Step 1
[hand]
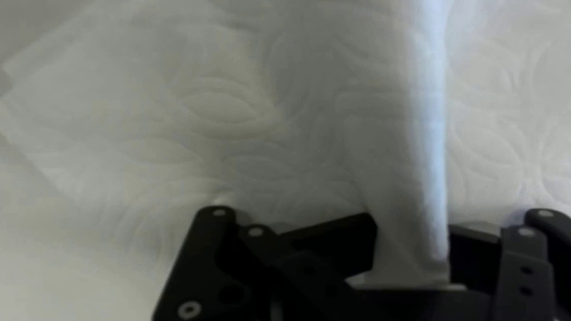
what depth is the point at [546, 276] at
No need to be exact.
85 millimeters.
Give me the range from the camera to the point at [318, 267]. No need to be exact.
90 millimeters.
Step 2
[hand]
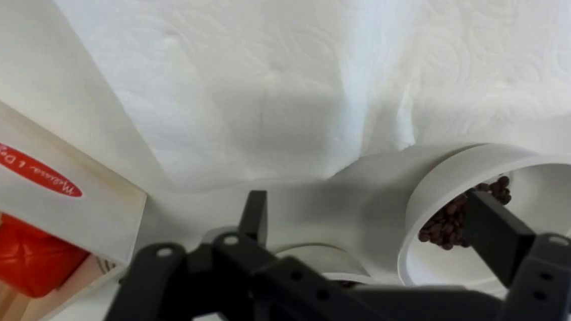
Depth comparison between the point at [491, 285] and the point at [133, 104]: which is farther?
The point at [491, 285].
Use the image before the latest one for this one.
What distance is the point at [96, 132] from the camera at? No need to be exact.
129 millimeters.
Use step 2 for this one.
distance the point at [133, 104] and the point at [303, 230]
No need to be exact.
163 millimeters.
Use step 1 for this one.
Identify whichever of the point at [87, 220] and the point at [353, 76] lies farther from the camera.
The point at [87, 220].
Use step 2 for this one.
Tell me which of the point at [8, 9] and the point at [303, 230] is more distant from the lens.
The point at [303, 230].
